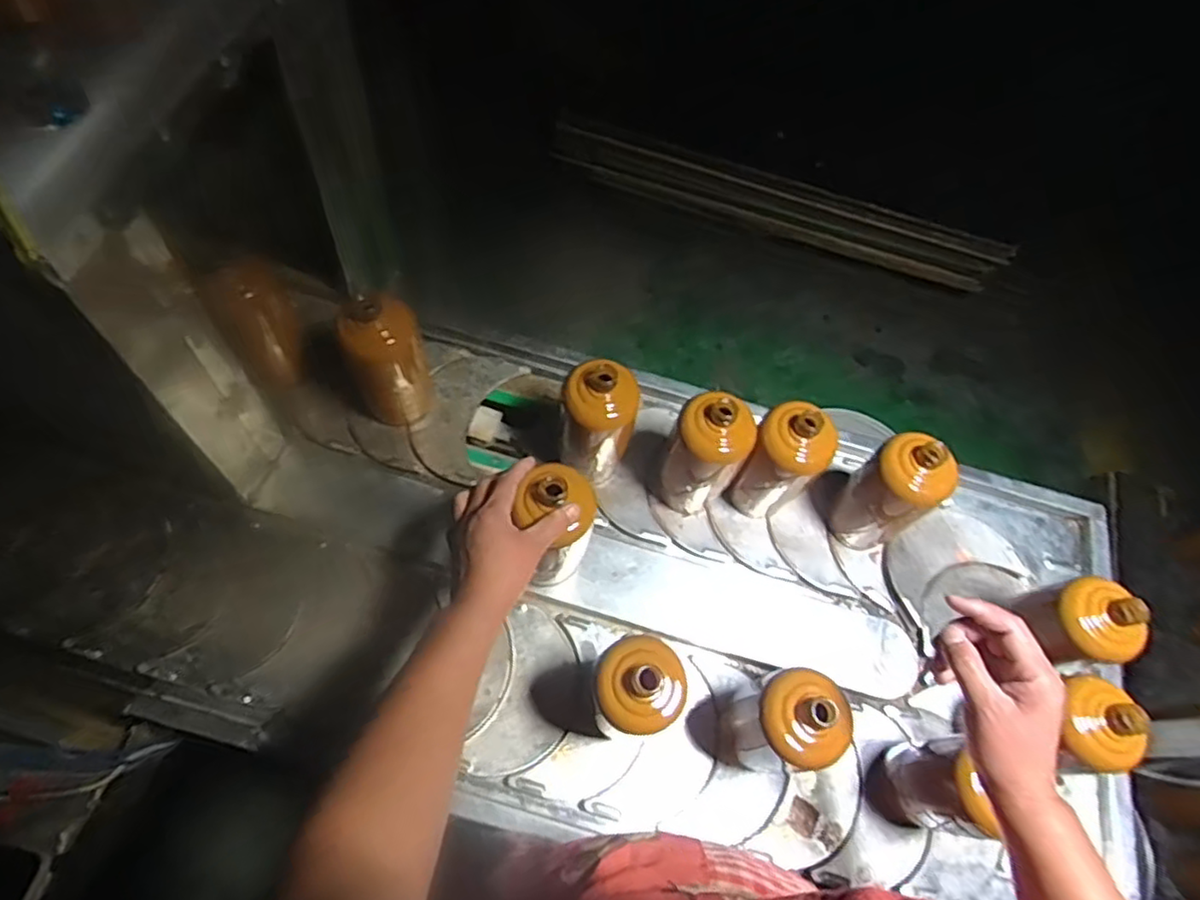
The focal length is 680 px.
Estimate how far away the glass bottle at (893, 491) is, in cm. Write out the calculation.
Edge pixels: (828, 528), (949, 448)
Physical size ≈ 16.5 cm
Apparent size = √((949 − 828)² + (528 − 448)²) = 145 px
Depth = focal length × physical size / apparent size = 680 × 16.5 / 145 = 77.4 cm
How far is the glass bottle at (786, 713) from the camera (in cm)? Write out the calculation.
Edge pixels: (719, 719), (853, 719)
Physical size ≈ 12.7 cm
Apparent size = 853 − 719 = 134 px
Depth = focal length × physical size / apparent size = 680 × 12.7 / 134 = 64.4 cm
